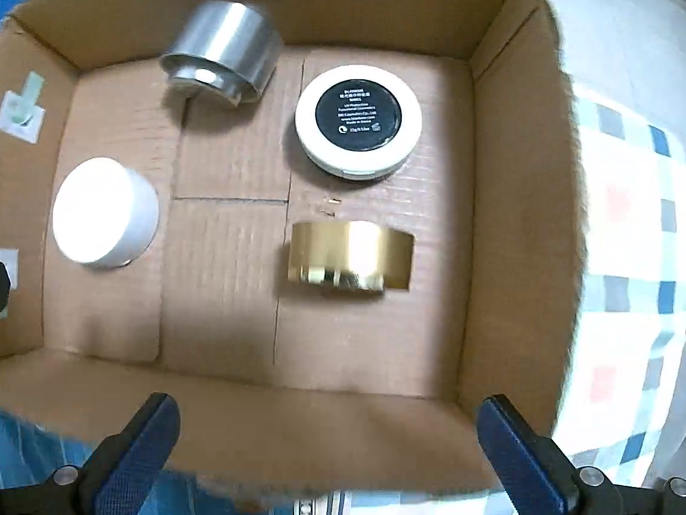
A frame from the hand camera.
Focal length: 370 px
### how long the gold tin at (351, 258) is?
6.2 cm

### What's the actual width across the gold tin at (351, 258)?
3.3 cm

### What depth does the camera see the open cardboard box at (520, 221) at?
16.3 cm

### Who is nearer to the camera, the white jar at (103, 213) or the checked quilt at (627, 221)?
The white jar

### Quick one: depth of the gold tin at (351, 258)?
16.8 cm

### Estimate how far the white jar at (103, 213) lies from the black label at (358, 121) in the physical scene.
15.9 cm

